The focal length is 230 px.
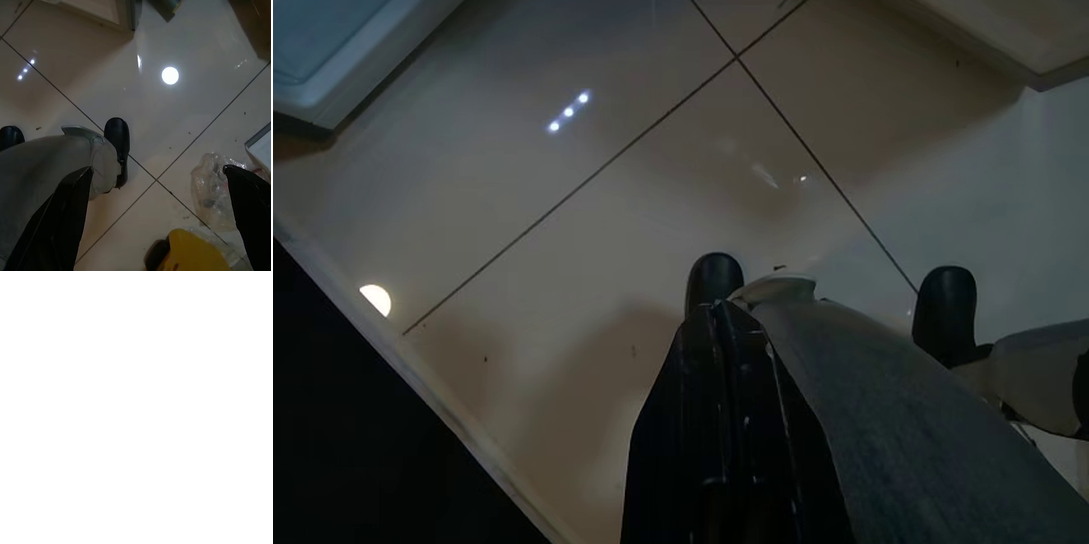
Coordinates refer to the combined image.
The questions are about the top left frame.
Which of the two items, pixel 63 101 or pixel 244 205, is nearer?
pixel 244 205

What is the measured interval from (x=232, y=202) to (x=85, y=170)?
0.071 m

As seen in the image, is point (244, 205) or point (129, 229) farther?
point (129, 229)

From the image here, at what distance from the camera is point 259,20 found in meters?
0.572

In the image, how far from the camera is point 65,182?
97mm

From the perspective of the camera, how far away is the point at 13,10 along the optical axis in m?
0.583

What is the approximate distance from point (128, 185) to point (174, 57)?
0.361 m

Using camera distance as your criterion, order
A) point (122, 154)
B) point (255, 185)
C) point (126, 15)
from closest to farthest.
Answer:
point (255, 185) < point (126, 15) < point (122, 154)

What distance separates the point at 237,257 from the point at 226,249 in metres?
0.040

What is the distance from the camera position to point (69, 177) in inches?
4.15

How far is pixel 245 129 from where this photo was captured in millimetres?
601

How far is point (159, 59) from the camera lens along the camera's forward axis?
587 mm

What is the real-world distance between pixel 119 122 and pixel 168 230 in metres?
0.332

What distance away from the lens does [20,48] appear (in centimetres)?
59.3

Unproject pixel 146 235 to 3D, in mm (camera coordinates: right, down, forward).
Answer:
(31, 281, 645)

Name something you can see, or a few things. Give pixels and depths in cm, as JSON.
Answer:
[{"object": "crumpled plastic wrap", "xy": [212, 180], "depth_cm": 60.4}]

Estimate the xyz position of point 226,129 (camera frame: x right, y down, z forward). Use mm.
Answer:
(242, -15, 605)

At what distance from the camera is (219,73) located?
0.594m
